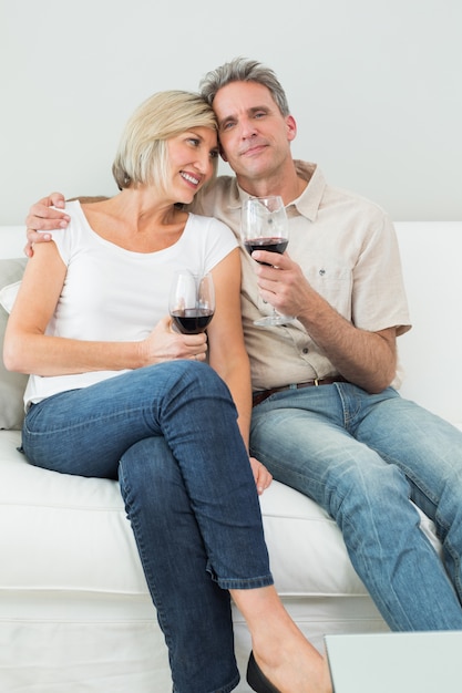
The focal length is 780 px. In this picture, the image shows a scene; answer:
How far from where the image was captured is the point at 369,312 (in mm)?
2012

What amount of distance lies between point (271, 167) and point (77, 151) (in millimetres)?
765

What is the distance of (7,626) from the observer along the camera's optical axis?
5.13ft

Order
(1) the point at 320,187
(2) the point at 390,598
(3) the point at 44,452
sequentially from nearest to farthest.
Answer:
(2) the point at 390,598, (3) the point at 44,452, (1) the point at 320,187

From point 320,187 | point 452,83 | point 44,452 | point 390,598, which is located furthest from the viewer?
point 452,83

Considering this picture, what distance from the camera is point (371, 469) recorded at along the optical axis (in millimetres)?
1532

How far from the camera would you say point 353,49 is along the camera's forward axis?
2453mm

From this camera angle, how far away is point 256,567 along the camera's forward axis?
1.39m

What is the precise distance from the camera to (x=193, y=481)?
143cm

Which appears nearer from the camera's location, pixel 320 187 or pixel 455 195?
pixel 320 187

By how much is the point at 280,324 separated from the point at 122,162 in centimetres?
60

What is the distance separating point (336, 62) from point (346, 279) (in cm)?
85

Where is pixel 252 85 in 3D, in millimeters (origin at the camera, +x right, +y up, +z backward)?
(54, 675, -2012)

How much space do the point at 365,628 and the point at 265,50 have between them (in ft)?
5.67

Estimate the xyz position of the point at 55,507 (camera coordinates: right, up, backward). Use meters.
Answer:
(-0.34, -0.31, -1.51)

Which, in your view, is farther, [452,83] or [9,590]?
[452,83]

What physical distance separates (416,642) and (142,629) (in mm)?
792

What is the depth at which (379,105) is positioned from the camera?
98.3 inches

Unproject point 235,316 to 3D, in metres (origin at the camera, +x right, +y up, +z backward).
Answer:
(0.01, 0.08, -1.95)

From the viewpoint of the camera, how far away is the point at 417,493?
1660 millimetres

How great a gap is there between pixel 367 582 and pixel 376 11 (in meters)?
1.80

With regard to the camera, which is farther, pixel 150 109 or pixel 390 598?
pixel 150 109

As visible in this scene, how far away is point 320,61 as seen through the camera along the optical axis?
2451mm
